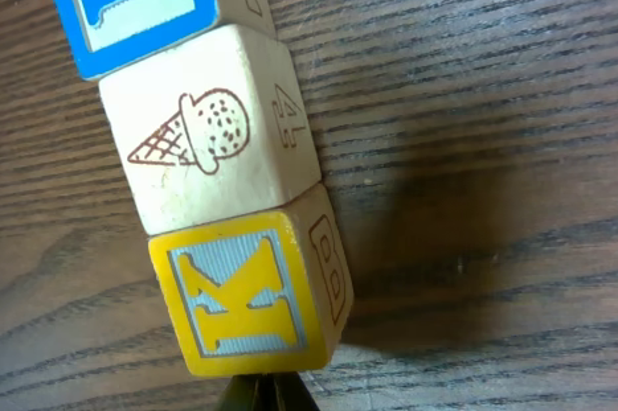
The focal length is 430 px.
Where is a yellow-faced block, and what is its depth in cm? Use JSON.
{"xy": [250, 270], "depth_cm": 7.7}
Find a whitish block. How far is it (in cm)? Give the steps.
Pixel: (204, 105)
Edge pixels: (185, 43), (240, 214)
Span in pixels = √((240 - 185)² + (214 - 43)²) = 180 px
Actual span ≈ 3.0 cm
Distance = focal length · actual span / span in pixels = 430 · 3.0 / 180 = 7.2 cm
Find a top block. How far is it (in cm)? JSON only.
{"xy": [125, 23], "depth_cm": 7.4}
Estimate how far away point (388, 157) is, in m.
0.10
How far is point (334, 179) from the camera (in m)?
0.10
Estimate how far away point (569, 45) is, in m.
0.08
